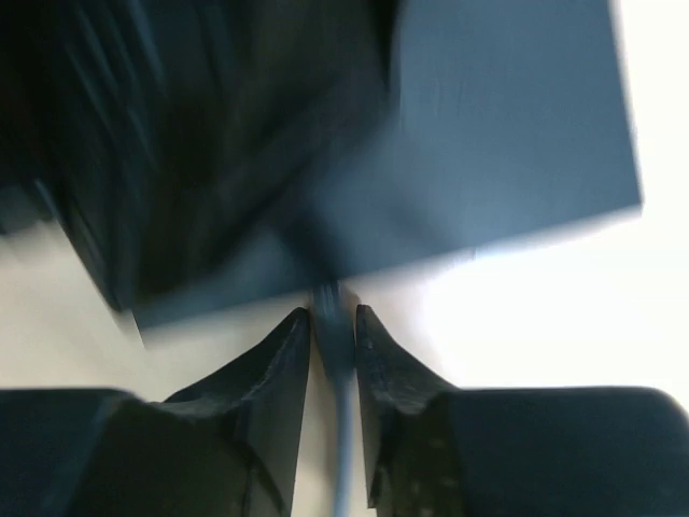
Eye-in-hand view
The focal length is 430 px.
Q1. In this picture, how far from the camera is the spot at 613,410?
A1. 3.3 centimeters.

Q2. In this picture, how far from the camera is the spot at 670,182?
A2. 15.0 centimeters.

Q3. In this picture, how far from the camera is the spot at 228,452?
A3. 6.2 centimeters.

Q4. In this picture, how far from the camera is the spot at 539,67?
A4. 11.5 centimeters.

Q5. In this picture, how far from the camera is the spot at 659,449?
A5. 3.1 centimeters.

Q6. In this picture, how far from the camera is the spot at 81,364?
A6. 16.0 centimeters.

